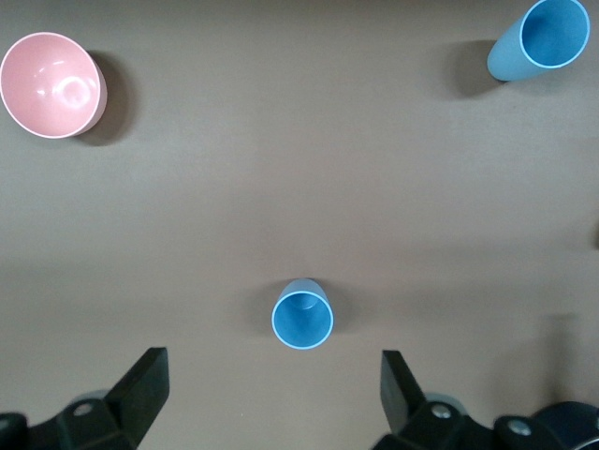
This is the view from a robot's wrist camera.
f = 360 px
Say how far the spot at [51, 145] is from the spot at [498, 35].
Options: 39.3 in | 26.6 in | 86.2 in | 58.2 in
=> 26.6 in
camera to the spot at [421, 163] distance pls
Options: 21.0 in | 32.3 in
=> 21.0 in
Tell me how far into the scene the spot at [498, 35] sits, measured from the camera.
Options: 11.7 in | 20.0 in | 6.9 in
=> 20.0 in
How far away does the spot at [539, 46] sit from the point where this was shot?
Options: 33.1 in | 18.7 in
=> 18.7 in
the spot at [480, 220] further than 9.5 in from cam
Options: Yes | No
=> Yes
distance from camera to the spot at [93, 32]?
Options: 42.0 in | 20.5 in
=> 20.5 in
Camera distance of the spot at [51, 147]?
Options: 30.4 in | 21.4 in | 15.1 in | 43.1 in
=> 21.4 in
